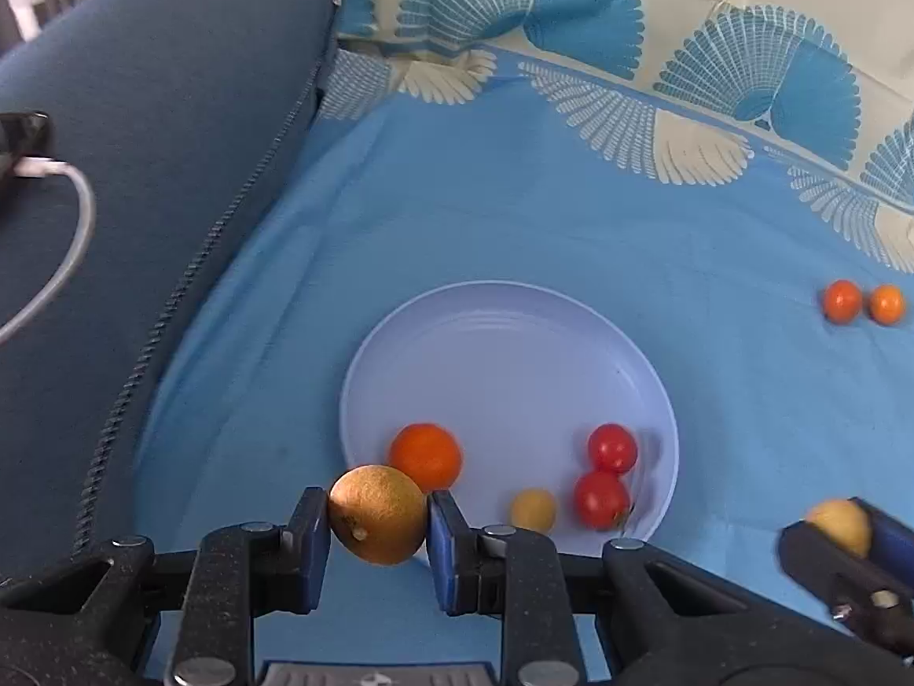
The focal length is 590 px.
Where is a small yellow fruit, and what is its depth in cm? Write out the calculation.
Pixel: (377, 508)
Edge pixels: (377, 465), (377, 563)
Apparent span = 563 - 465 = 98 px
Real span ≈ 2.3 cm
Distance = focal length · real span / apparent span = 590 · 2.3 / 98 = 13.8 cm
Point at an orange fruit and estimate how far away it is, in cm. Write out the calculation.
Pixel: (425, 451)
Edge pixels: (399, 433), (456, 477)
Apparent span = √((456 - 399)² + (477 - 433)²) = 72 px
Real span ≈ 3.7 cm
Distance = focal length · real span / apparent span = 590 · 3.7 / 72 = 30.3 cm
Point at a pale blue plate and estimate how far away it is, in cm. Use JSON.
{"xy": [521, 370], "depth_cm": 34.8}
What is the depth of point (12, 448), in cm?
20.6
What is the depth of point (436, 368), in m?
0.344
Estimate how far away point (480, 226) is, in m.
0.424
